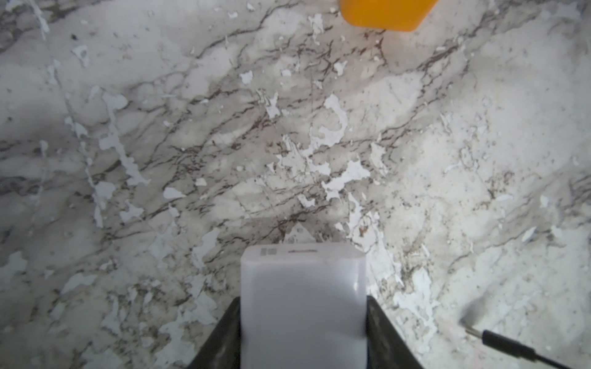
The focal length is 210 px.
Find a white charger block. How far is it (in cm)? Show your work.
Pixel: (302, 285)
Endpoints: (240, 305), (366, 305)
Apparent span = 366 − 240 = 126 px
Real span ≈ 4.3 cm
Distance = focal length × real span ÷ apparent span = 210 × 4.3 ÷ 126 = 7.2 cm
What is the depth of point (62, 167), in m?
0.093
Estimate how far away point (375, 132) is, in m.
0.114
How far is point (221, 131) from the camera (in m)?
0.103
